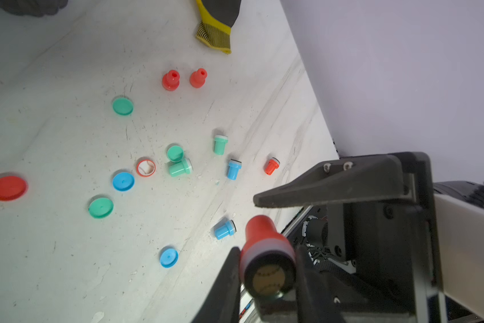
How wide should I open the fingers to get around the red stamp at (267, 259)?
0.024 m

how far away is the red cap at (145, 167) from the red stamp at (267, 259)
0.295 m

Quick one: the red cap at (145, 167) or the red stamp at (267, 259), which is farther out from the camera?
The red cap

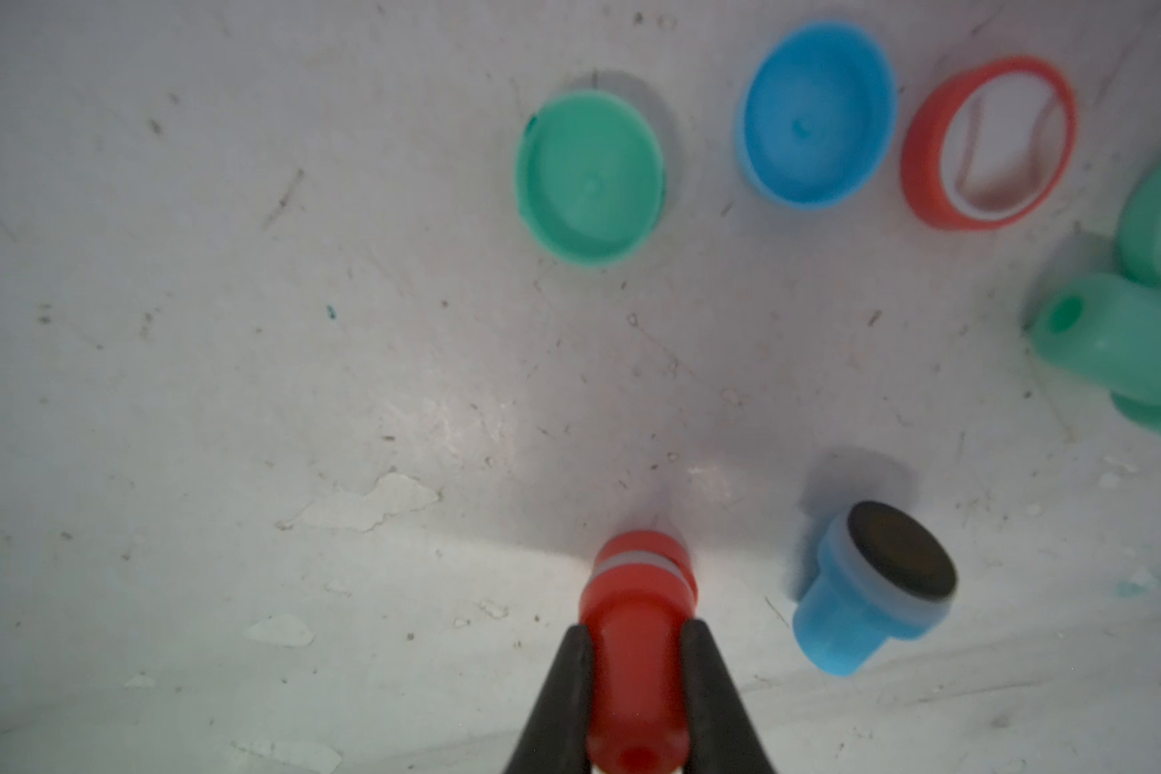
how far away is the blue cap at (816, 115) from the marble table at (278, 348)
0.115 m

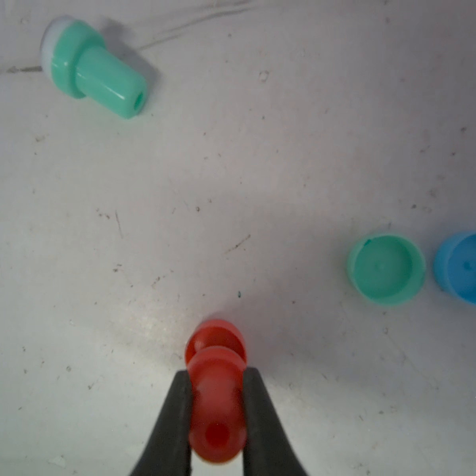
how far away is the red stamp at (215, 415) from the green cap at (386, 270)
0.085 m

